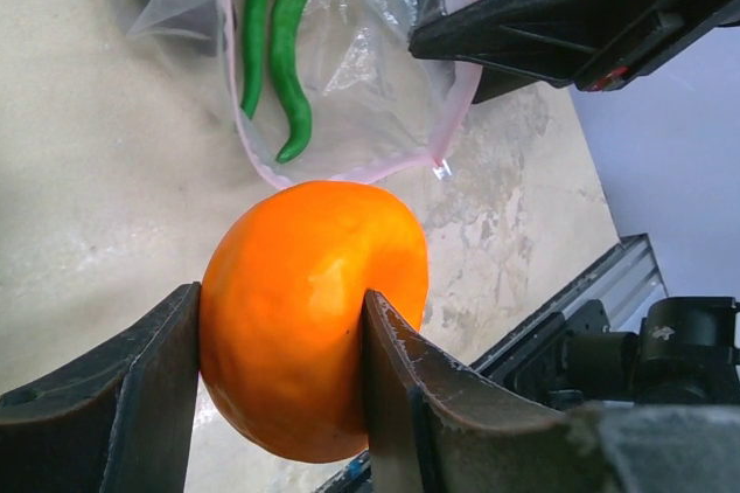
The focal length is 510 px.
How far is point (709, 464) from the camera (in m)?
0.031
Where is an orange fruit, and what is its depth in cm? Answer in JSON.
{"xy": [329, 242], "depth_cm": 12.9}
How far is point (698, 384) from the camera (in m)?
0.376
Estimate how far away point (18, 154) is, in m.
0.252
